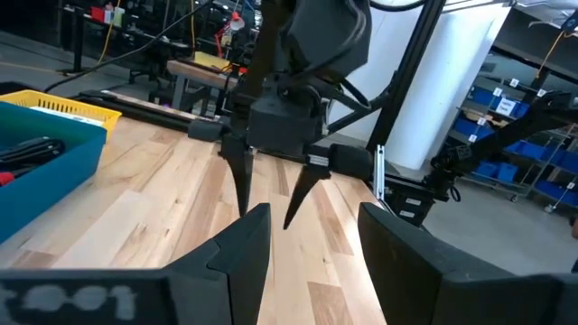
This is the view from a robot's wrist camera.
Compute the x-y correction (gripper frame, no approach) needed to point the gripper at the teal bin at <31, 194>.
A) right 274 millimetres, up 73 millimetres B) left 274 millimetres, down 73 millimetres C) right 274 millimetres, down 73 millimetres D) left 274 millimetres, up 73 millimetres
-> B
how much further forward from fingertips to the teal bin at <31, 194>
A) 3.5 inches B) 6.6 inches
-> B
